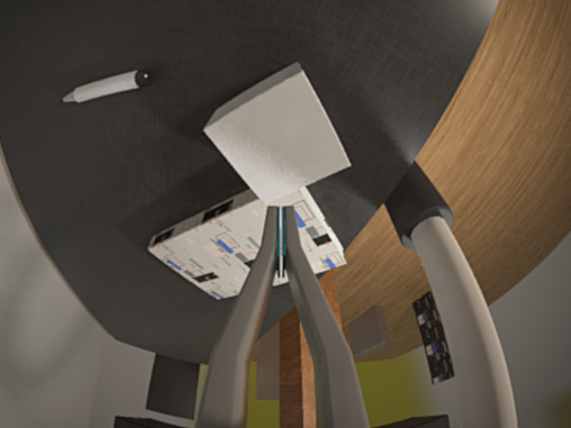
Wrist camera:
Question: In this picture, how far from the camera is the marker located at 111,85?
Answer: 16.2 centimeters

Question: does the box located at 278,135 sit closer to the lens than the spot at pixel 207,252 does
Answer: yes

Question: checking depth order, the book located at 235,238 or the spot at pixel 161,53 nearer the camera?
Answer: the spot at pixel 161,53

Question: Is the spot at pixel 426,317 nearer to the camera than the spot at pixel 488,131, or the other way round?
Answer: the spot at pixel 488,131

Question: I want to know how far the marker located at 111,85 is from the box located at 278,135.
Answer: 16.8 centimeters

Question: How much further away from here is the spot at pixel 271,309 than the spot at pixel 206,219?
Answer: 22.6 centimeters

